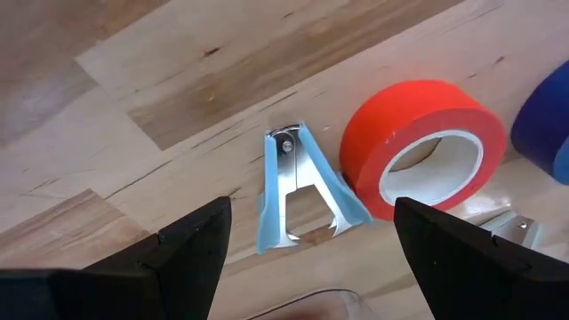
(1) To end up at the red tape roll, should the light blue staple remover be nudged left or right?
Solution: right
(2) In the image, which vertical direction moves the gripper away from the light blue staple remover?
Solution: down
(3) In the picture, does the path from the red tape roll to the light blue staple remover go down or up?
Solution: down
(4) fingertips past the light blue staple remover after moving the gripper 3.5 centimeters forward?
Solution: yes
